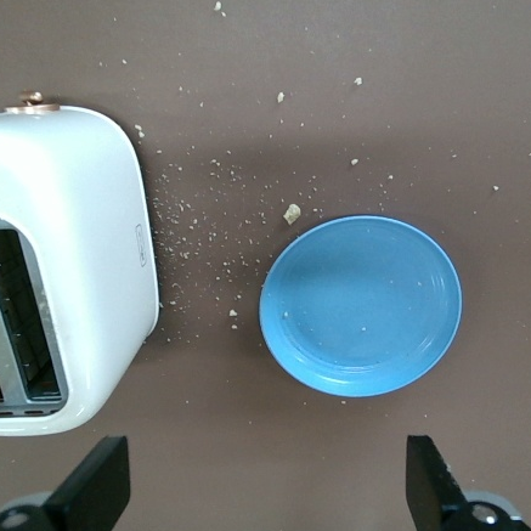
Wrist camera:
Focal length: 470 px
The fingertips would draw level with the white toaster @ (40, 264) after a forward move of 5 inches.
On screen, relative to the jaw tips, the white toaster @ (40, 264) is higher.
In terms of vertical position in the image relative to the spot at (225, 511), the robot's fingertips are further up.
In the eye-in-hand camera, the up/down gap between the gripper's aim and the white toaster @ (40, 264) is 2 inches up.
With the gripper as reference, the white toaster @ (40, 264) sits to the left.
